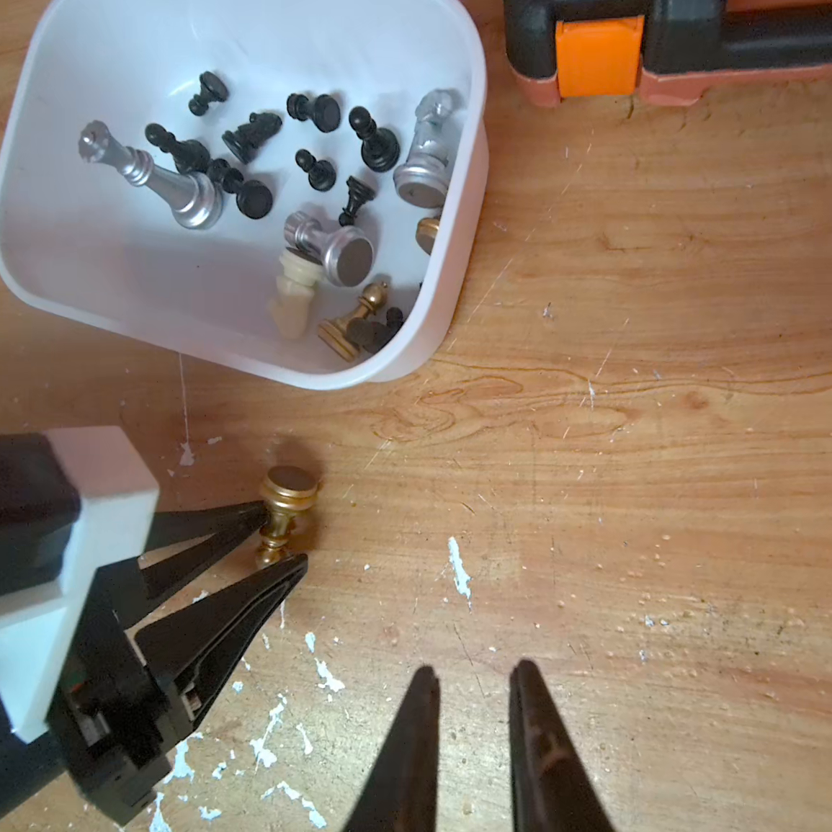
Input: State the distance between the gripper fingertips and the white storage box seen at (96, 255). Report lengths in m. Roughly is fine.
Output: 0.33m
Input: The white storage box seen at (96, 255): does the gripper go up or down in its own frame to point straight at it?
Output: up
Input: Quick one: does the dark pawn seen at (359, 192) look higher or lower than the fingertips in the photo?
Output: higher
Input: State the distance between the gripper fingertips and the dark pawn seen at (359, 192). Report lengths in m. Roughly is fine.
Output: 0.23m
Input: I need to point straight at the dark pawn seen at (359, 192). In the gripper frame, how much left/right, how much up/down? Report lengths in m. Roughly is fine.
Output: 0.06m to the left; 0.07m up
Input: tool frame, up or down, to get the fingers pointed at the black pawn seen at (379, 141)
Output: up
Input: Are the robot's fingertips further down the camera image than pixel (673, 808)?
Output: no
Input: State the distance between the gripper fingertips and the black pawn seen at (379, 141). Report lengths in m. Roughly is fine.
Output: 0.25m
